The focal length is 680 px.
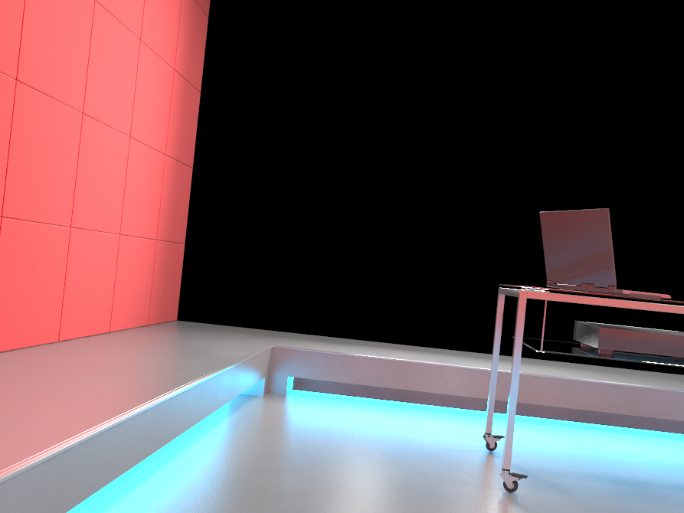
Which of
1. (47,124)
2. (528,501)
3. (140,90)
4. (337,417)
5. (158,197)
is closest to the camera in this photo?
(528,501)

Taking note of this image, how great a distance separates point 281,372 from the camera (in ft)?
11.7

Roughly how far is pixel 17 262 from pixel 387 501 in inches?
64.8

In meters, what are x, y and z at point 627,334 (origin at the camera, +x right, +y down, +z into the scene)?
(1.01, 0.27, 2.37)

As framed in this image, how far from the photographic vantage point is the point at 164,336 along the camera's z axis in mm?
3535

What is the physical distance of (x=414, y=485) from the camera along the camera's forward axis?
7.28 feet

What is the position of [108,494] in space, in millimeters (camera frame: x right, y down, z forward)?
(-646, 658, 1891)

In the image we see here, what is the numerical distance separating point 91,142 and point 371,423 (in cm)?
180

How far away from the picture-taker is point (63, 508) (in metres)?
1.46

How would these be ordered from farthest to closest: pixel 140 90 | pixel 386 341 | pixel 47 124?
1. pixel 386 341
2. pixel 140 90
3. pixel 47 124

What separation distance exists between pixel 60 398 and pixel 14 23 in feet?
4.59

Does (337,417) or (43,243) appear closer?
(43,243)

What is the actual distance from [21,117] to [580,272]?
6.96 feet

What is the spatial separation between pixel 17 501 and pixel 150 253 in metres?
2.71

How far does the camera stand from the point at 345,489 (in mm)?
2116

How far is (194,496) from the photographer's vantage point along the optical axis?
1933mm

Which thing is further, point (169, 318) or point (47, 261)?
point (169, 318)

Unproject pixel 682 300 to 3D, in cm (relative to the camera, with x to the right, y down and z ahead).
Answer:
(210, 27, 414)

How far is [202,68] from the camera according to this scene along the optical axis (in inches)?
176

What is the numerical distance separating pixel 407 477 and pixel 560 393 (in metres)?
1.42

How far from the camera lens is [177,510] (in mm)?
1817

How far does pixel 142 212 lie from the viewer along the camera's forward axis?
12.2 ft

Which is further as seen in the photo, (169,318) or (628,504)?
(169,318)
